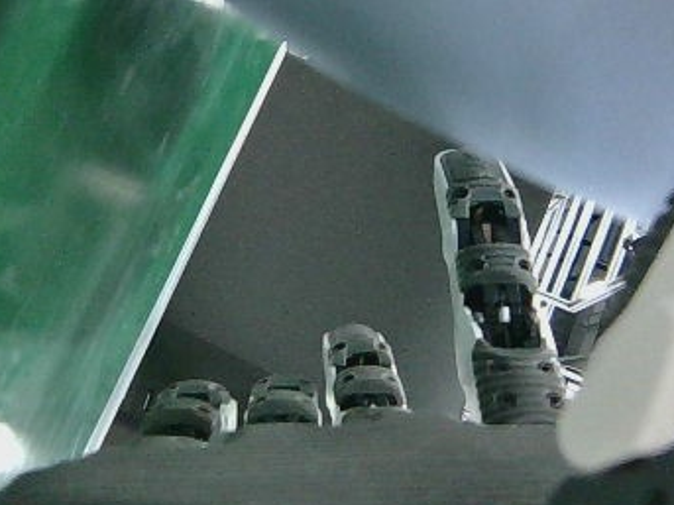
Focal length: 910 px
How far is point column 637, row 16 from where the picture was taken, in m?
~0.096 m
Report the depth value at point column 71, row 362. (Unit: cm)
~20.5 cm
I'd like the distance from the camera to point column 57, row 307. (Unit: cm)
~17.1 cm
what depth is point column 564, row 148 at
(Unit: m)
~0.109 m
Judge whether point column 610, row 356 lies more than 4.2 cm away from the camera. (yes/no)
yes
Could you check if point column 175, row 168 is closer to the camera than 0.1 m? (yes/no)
no
